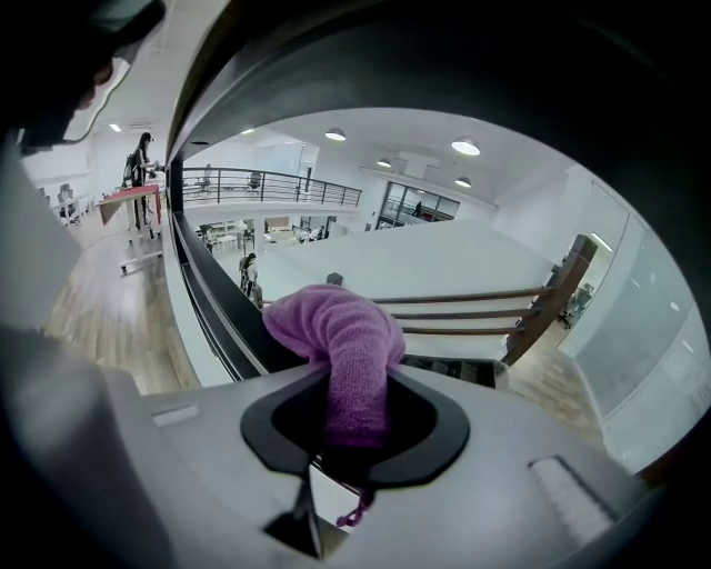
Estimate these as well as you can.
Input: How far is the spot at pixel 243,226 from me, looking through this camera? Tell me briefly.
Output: 5.92 meters or so.
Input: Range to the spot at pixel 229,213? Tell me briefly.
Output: Approximately 3.37 meters.
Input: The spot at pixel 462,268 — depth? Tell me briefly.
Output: It's roughly 1.27 meters from the lens.
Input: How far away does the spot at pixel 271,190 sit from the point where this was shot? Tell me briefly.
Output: Estimated at 4.63 meters.
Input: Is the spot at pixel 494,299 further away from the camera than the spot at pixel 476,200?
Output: No
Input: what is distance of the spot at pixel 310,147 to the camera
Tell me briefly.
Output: 5.13 meters, roughly.
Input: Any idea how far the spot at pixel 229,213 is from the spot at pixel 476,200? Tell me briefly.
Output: 7.81 meters
